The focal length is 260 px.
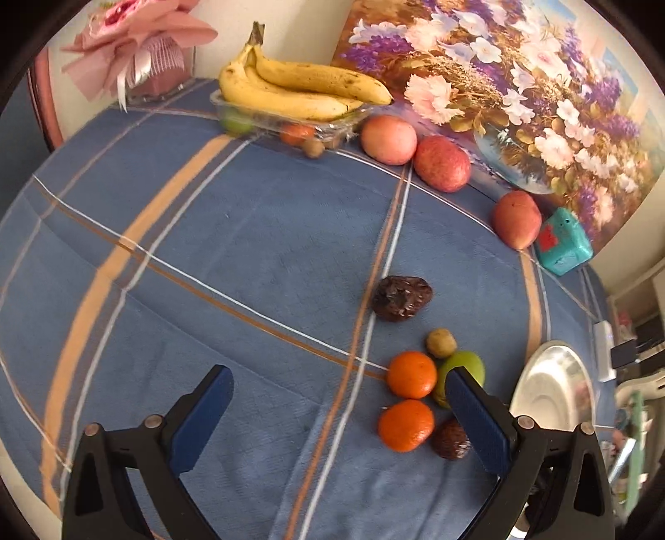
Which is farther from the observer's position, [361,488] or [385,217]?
[385,217]

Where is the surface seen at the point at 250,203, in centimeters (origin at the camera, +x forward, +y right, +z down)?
(22.1, -8.1, -8.3)

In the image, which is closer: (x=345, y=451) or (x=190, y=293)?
(x=345, y=451)

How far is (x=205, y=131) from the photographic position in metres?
0.26

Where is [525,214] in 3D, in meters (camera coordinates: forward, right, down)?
(0.251, 0.242, -0.100)

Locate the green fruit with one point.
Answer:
(467, 364)

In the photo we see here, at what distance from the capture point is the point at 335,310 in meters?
0.20

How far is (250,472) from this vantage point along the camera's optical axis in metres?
0.13

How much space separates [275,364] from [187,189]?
0.639ft

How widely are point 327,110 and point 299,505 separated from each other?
1.180 feet

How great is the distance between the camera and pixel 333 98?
0.755 ft

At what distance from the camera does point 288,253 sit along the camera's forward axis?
209 mm

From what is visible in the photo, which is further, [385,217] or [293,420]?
[385,217]

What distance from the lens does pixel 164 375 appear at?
14.5 cm

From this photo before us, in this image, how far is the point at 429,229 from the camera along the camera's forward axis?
0.843ft

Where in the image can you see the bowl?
(548, 386)

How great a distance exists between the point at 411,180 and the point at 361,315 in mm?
198

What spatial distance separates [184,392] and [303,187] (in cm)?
21.4

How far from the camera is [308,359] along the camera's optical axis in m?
0.18
